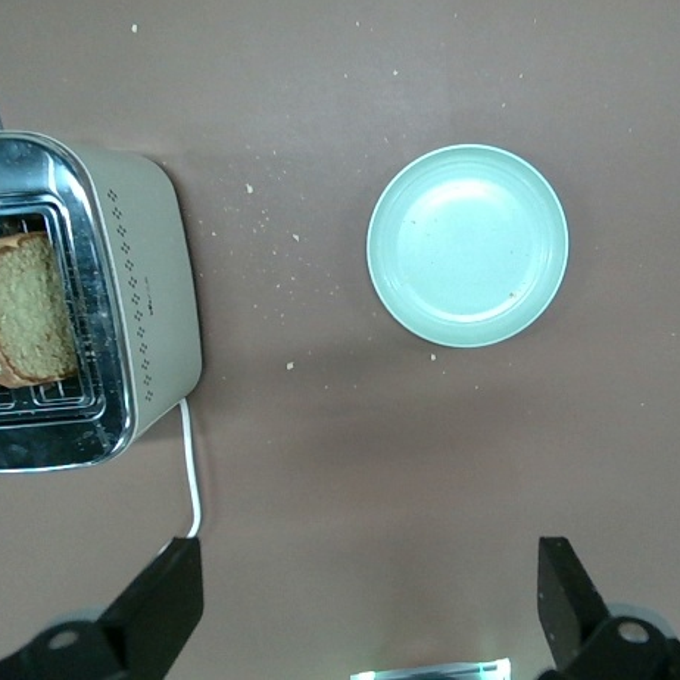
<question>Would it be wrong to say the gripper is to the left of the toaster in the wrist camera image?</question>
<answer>yes</answer>
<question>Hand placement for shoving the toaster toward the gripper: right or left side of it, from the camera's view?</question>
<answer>left</answer>
